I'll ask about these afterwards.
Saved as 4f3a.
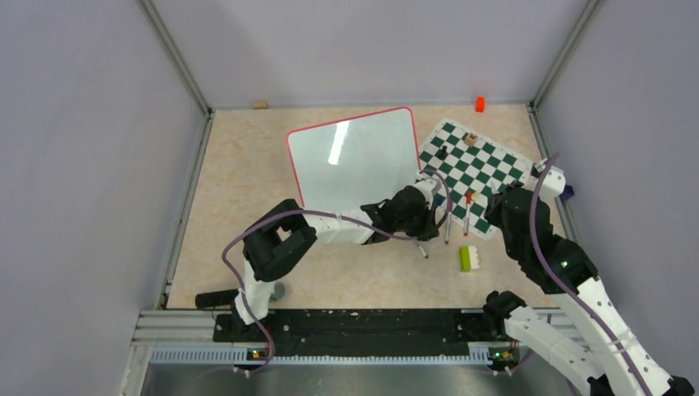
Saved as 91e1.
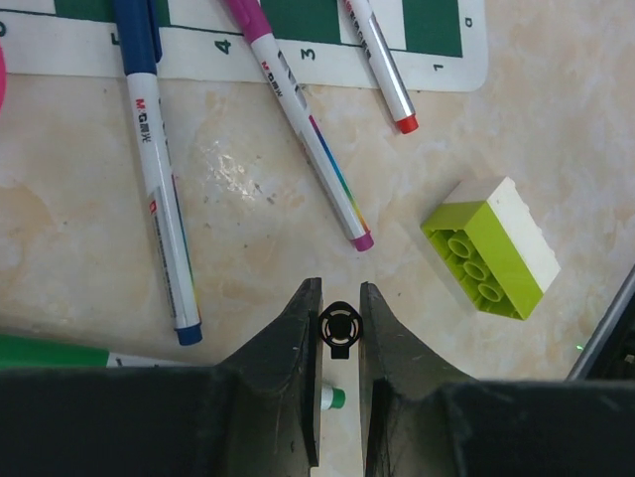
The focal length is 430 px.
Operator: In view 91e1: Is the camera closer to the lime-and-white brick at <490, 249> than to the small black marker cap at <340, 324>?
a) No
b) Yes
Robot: a
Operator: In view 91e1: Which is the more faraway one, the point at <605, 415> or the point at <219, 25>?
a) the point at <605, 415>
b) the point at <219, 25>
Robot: b
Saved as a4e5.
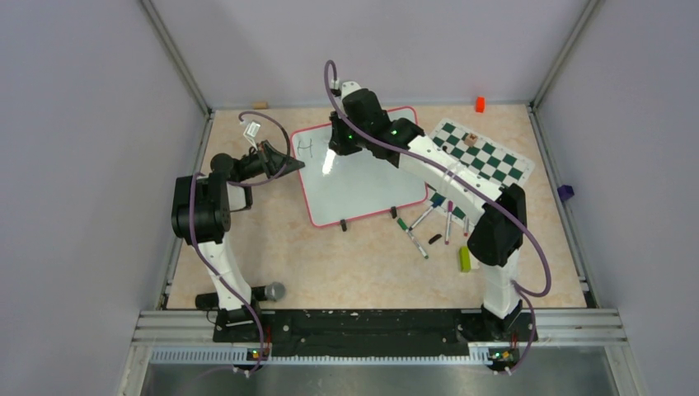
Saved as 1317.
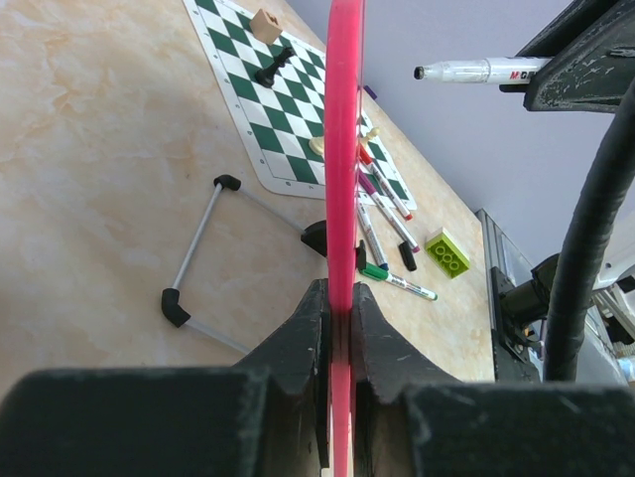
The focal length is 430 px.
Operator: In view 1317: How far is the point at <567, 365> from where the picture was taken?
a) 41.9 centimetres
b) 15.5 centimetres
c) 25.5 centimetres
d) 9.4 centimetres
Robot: d
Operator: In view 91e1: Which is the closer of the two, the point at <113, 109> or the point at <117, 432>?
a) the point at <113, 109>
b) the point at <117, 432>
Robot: b
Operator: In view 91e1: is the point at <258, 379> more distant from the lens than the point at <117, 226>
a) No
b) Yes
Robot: a
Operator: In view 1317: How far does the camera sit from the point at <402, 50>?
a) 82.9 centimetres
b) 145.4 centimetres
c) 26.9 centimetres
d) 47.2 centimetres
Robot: a
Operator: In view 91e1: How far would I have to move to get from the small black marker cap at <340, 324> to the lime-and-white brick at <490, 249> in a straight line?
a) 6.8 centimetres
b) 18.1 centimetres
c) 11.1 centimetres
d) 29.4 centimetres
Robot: c
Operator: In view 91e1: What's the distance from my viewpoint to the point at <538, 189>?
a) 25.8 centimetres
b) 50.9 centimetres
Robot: a
